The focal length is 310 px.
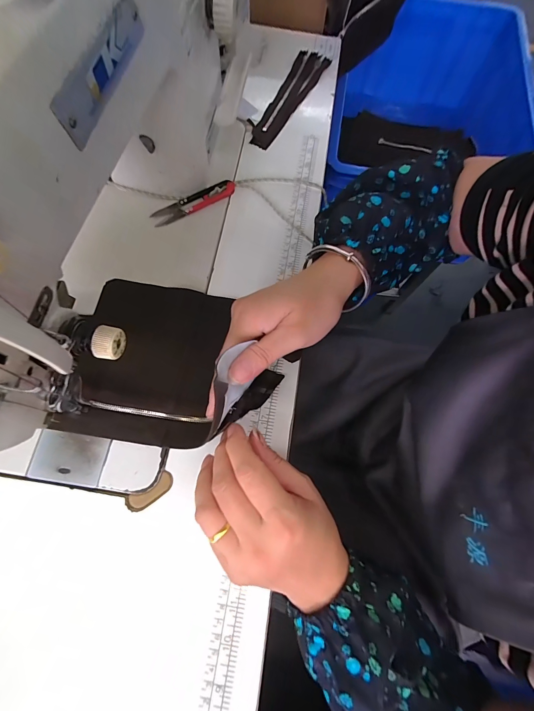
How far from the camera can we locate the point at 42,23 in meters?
0.144

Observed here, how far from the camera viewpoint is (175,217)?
14.40 inches

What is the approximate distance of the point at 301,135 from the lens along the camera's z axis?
408mm

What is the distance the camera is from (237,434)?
231mm

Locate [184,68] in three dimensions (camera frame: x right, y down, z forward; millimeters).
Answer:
(-71, -247, 269)

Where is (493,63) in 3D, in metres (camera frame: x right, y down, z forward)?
(0.530, -0.683, 0.732)

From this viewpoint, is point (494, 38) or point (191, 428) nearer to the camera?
point (191, 428)

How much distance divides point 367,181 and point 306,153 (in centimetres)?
14.0

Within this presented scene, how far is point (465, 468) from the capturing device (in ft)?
0.878

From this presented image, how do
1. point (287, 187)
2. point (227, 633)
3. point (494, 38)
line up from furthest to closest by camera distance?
1. point (494, 38)
2. point (287, 187)
3. point (227, 633)

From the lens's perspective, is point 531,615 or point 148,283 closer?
point 531,615

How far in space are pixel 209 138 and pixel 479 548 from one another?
46.6 centimetres

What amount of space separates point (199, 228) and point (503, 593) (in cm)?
42.1

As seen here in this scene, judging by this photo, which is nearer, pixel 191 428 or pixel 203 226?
pixel 191 428

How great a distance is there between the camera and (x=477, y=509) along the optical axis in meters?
0.247

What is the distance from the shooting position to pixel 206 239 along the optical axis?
1.185 ft

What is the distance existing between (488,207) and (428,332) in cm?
107.3

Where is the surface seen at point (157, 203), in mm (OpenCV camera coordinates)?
(-130, -180, 370)

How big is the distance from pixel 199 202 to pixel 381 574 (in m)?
0.415

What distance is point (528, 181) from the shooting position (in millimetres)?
251

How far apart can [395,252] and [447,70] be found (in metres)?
0.797

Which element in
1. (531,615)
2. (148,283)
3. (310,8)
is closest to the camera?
(531,615)

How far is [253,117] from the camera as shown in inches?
16.76
